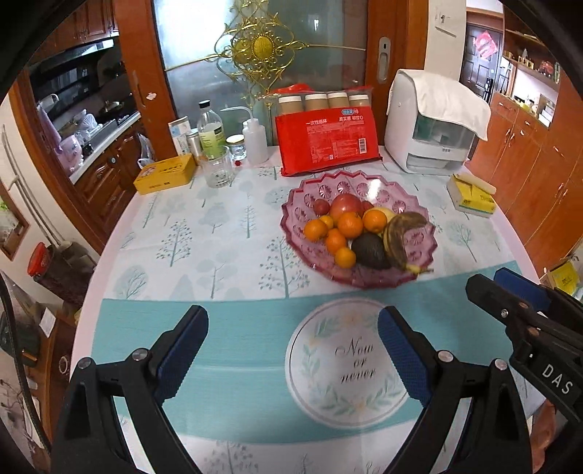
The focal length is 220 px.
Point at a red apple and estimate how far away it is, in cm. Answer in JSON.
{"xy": [345, 203], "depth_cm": 38.9}
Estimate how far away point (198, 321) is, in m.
0.100
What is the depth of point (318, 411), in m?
0.245
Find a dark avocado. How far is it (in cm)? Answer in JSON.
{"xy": [369, 249], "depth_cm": 34.0}
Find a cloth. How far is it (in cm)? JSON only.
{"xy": [444, 99], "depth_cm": 35.6}
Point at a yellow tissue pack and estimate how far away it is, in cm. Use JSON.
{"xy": [175, 171], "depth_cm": 53.6}
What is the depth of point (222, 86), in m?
0.532
